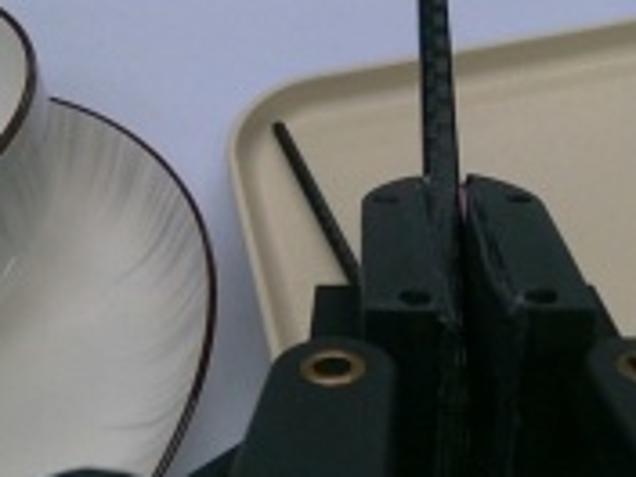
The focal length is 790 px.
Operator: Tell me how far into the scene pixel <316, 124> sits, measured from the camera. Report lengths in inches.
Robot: 10.5 in.
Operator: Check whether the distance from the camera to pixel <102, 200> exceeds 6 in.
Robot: Yes.
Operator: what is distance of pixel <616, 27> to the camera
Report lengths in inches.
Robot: 11.1 in.
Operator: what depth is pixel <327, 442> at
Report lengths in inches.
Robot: 2.4 in.
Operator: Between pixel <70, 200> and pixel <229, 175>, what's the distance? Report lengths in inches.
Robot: 1.8 in.
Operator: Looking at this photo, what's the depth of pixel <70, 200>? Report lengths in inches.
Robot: 9.0 in.
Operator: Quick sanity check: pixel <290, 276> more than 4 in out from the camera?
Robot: Yes.
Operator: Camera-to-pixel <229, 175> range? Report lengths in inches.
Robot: 9.3 in.
